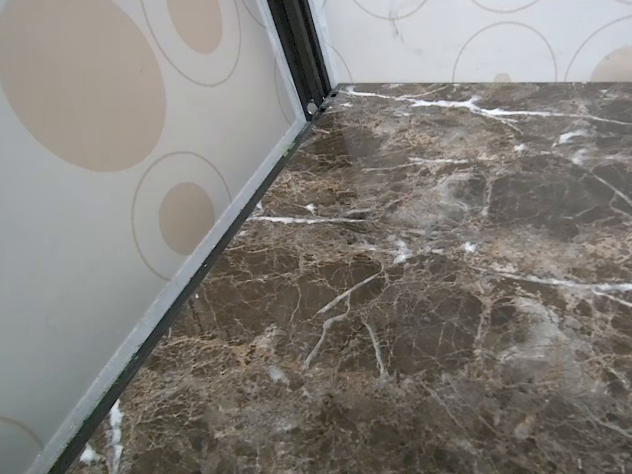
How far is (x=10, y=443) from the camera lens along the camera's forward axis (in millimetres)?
265

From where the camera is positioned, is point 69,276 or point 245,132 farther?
point 245,132

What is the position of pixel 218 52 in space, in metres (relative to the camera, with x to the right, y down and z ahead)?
(-0.079, -0.149, 0.387)

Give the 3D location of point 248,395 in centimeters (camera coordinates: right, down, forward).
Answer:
(-3.3, 7.9, 21.4)

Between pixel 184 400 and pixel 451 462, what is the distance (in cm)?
14.3

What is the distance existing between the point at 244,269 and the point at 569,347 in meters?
0.205

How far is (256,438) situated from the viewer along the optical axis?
19.6 centimetres

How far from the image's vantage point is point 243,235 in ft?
1.012

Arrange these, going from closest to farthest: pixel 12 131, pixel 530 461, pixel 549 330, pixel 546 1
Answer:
pixel 530 461 < pixel 549 330 < pixel 12 131 < pixel 546 1

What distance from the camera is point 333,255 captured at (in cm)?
26.6

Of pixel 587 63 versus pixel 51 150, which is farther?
pixel 587 63

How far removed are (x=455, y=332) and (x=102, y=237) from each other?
24.4 centimetres

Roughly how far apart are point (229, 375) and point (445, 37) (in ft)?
1.171

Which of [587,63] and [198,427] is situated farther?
[587,63]

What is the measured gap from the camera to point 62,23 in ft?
0.928

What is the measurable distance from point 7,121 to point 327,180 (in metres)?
0.187

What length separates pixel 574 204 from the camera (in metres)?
0.232

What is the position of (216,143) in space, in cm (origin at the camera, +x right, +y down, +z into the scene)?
(-8.3, -7.6, 39.1)

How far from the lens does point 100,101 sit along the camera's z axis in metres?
0.304

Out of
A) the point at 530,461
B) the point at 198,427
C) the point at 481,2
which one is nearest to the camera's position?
the point at 530,461

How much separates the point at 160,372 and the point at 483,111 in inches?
11.96

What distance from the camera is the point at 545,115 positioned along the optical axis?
303mm

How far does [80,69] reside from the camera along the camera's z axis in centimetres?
29.3
